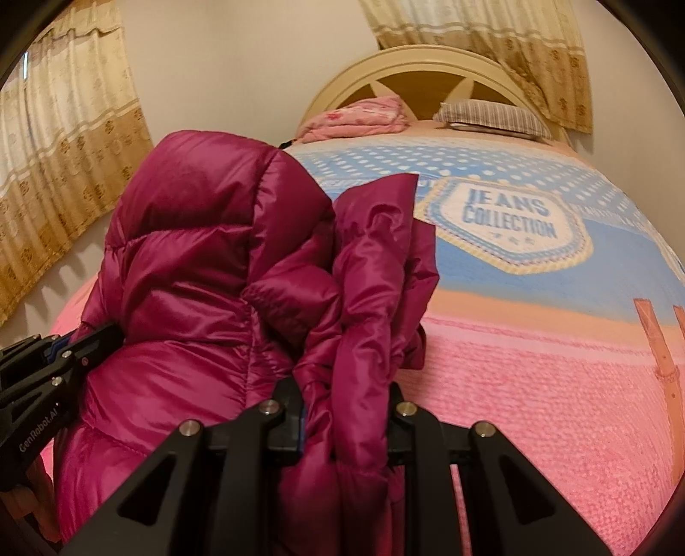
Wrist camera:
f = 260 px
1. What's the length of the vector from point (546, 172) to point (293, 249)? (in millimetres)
778 mm
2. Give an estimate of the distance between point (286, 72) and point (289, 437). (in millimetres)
2205 mm
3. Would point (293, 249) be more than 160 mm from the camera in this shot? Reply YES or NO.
NO
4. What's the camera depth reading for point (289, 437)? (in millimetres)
69 mm
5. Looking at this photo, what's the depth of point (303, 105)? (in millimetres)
1587 mm
